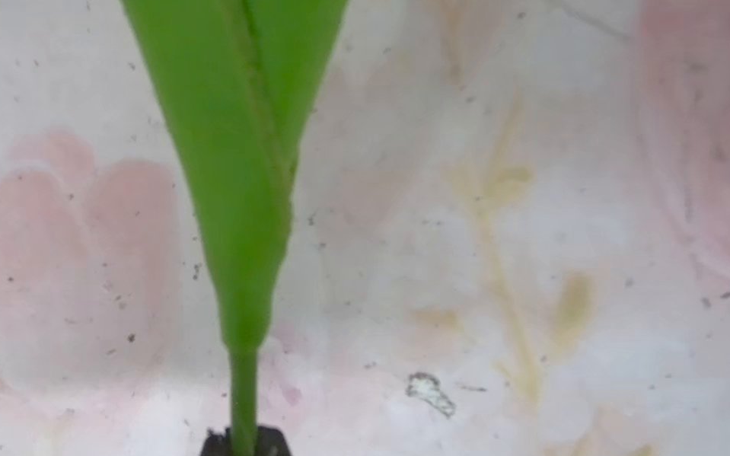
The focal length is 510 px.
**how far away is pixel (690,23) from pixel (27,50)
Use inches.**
Around 7 in

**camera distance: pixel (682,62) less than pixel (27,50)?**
No

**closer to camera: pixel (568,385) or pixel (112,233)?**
Pixel (112,233)

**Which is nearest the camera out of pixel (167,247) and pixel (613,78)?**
Pixel (167,247)

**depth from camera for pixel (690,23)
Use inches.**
Around 6 in

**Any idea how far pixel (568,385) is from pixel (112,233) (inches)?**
Around 6 in

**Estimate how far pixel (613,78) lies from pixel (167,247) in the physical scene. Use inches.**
Around 5 in

